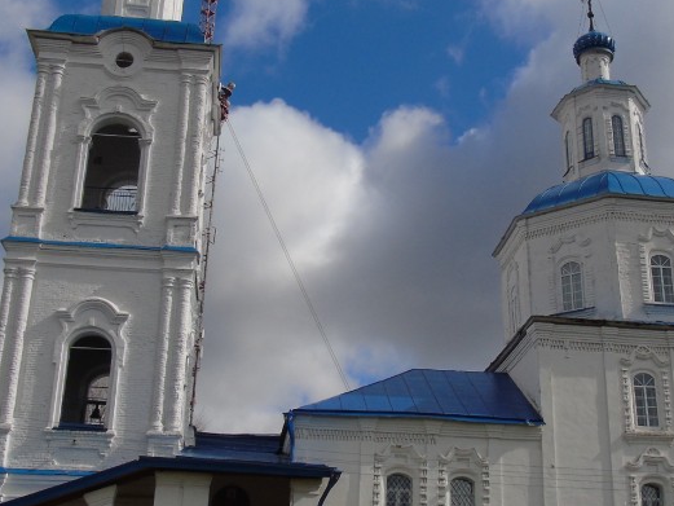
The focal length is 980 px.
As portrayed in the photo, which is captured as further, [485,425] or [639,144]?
[639,144]

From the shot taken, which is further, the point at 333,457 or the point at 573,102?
the point at 573,102

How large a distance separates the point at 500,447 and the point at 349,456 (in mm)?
3577

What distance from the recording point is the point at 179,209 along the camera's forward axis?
76.7 feet

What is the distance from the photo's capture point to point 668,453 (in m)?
23.1

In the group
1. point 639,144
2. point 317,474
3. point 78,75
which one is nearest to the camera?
point 317,474

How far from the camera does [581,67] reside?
103ft

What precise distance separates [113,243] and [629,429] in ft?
42.6

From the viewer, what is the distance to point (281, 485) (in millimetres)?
21839

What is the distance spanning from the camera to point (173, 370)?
2183 centimetres

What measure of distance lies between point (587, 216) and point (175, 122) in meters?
11.4

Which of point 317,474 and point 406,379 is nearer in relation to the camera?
point 317,474

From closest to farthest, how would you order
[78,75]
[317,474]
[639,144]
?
[317,474] → [78,75] → [639,144]

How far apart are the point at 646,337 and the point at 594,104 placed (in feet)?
29.6

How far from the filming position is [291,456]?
22.4 m

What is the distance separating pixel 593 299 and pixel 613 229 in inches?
79.6

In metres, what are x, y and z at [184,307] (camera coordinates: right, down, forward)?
(-3.42, 1.23, 22.41)

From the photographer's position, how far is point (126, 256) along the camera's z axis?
2282cm

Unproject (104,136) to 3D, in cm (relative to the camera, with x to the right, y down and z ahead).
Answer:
(-570, -287, 2466)

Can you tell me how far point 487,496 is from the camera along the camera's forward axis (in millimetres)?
22199

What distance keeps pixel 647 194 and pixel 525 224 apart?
3.49 metres

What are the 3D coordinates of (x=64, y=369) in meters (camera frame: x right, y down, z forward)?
(-5.94, 2.55, 21.92)

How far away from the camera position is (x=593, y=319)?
24437 mm
